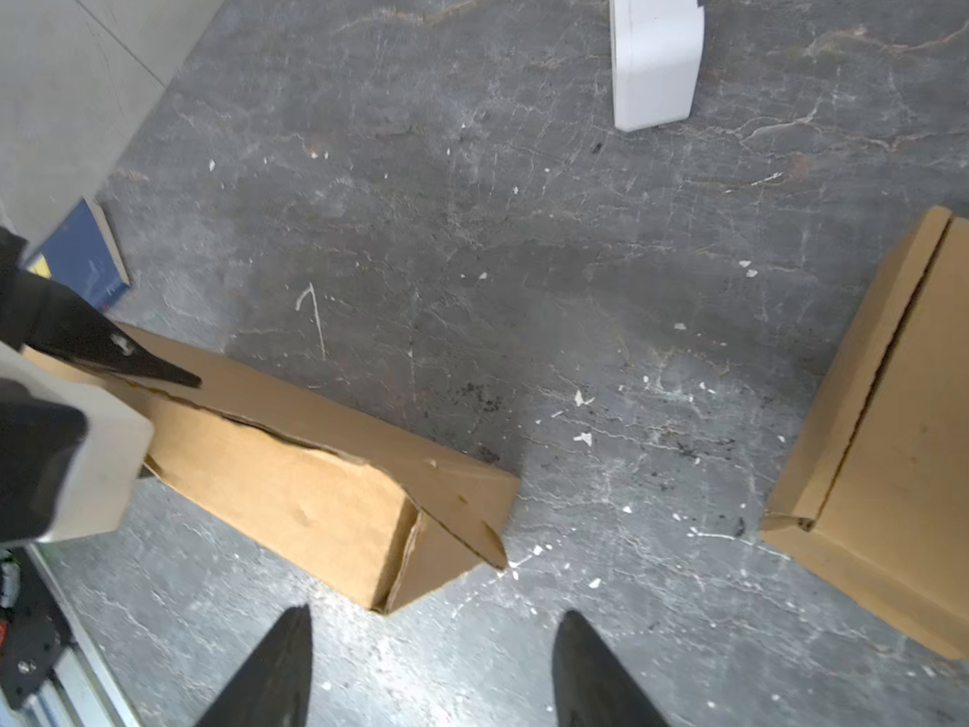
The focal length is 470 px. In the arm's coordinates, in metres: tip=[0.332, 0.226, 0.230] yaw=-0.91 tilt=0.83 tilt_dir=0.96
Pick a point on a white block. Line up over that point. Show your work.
White block: at (654, 38)
Where the gripper would land: (537, 558)
Error right in the picture ≈ 0.098 m
Error up in the picture ≈ 0.271 m
Picture right, in the arm's axes = (cos(yaw), sin(yaw)) = (cos(-0.91), sin(-0.91)) = (0.614, -0.790)
Picture up, in the arm's axes = (-sin(yaw), cos(yaw)) = (0.790, 0.614)
Move = error right × picture right + error up × picture up = 0.098 × (0.614, -0.790) + 0.271 × (0.790, 0.614) = (0.274, 0.089) m
Goal = tip + move = (0.332, 0.226) + (0.274, 0.089) = (0.606, 0.315) m
Distance to move = √(0.274² + 0.089²) = 0.288 m
Already lined up (within 0.02 m)? 0.288 ≥ 0.02, so no
